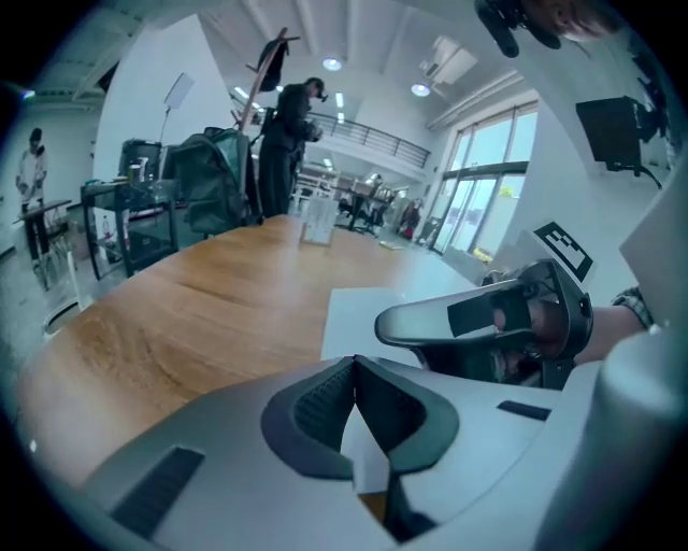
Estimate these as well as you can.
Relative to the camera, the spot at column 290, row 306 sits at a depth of 21.9 cm.
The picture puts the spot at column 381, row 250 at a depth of 69.1 cm.
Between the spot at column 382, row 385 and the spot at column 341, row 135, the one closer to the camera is the spot at column 382, row 385.
